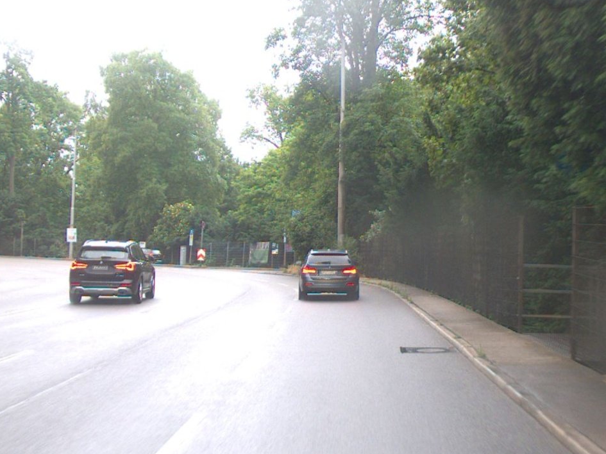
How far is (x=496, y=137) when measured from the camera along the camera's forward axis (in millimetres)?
19286

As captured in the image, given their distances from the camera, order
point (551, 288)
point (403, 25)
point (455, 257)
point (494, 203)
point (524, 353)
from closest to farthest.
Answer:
point (524, 353)
point (551, 288)
point (494, 203)
point (455, 257)
point (403, 25)

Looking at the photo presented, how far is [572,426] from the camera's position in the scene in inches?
329

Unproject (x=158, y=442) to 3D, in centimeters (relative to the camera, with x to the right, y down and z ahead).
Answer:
(-113, 161, 818)

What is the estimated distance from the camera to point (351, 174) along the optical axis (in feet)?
174

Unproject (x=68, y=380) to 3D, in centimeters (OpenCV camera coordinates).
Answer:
(-268, 168, 1208)

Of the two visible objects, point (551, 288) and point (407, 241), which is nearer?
point (551, 288)

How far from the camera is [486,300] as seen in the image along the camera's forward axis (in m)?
21.5

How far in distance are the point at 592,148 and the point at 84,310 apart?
1573cm

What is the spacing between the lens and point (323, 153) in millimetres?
57204

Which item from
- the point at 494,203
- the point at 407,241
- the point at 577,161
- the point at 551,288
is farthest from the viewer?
the point at 407,241

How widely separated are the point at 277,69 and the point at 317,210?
9.51 metres

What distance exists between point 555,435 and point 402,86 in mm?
48032

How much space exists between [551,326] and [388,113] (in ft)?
119

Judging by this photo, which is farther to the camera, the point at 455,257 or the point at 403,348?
the point at 455,257

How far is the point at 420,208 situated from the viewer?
110 feet

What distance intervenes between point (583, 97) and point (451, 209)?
21231 mm

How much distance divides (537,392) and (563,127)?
253 centimetres

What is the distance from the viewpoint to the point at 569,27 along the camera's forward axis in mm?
9244

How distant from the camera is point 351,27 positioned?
53.1m

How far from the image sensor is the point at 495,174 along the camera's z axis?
19.1 m

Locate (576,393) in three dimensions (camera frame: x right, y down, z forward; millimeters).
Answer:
(2680, 1561, 10000)

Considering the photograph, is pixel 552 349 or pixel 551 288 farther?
pixel 551 288
